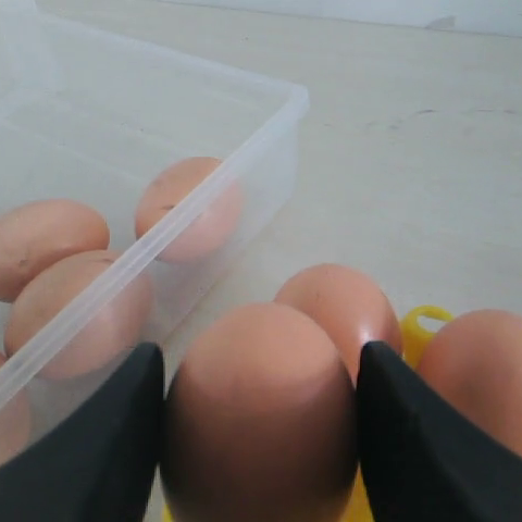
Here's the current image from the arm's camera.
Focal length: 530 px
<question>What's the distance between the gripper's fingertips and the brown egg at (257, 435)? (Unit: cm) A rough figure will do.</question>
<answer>Roughly 3 centimetres.</answer>
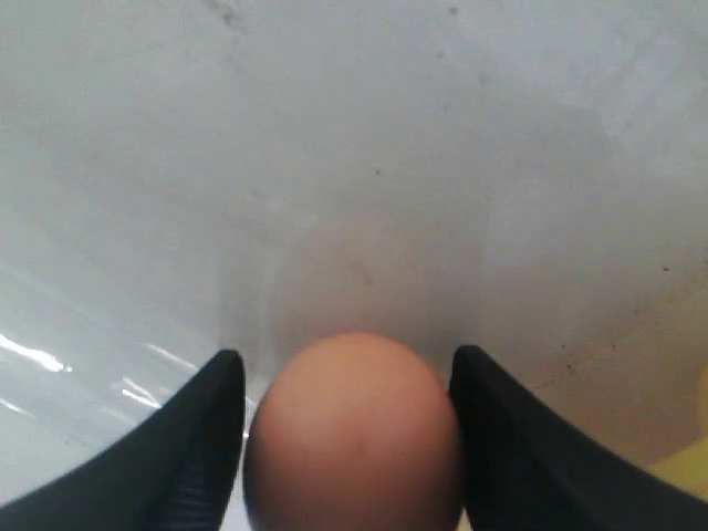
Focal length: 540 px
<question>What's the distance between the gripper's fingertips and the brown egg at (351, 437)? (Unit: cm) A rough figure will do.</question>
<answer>Roughly 3 centimetres.</answer>
